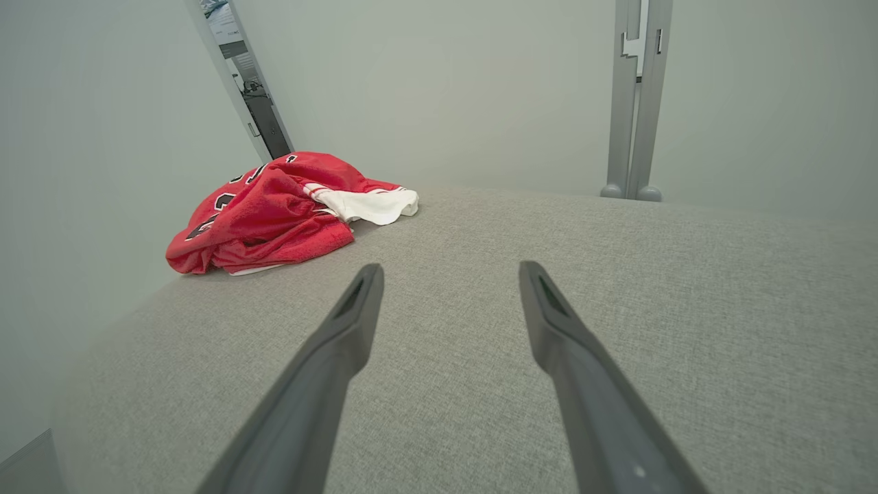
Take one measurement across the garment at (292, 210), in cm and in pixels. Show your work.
Physical size ≈ 27.9 cm
Endpoints: (169, 265), (366, 177)
Apparent size = √((366 − 169)² + (265 − 177)²) = 216 px
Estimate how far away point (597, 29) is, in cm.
53.9
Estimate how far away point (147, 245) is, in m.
0.71
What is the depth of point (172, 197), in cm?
73.8
